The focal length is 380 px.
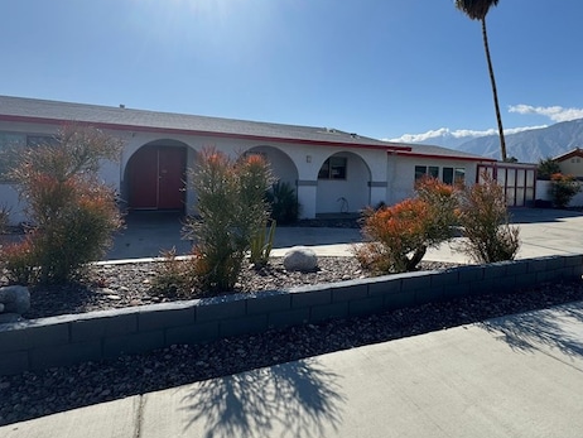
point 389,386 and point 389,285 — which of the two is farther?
point 389,285

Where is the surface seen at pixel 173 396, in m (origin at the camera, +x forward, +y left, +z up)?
(2.73, 0.81, -1.22)

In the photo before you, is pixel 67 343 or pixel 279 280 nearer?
pixel 67 343

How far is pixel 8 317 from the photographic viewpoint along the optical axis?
128 inches

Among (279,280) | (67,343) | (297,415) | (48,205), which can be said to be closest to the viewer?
(297,415)

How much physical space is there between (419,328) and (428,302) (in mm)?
655

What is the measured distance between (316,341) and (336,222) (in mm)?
9024

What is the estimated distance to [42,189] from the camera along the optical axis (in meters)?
4.18

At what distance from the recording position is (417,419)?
253 centimetres

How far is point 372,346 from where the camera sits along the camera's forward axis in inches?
140

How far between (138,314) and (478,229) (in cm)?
471

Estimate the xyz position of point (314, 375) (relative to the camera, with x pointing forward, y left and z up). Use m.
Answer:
(3.04, -0.19, -1.21)

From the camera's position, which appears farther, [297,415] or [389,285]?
[389,285]

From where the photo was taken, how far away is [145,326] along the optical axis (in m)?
3.22

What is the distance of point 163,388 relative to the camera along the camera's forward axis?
286 cm

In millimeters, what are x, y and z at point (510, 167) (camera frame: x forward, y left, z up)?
(19961, -11789, 2810)

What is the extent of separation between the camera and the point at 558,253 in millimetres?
8011

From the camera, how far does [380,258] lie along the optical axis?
17.0ft

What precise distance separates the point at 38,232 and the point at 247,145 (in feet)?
27.6

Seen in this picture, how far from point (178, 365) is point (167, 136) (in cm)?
885

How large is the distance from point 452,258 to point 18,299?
6731 millimetres

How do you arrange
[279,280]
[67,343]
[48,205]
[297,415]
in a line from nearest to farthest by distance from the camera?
[297,415]
[67,343]
[48,205]
[279,280]

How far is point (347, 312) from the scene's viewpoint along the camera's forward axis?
407 centimetres
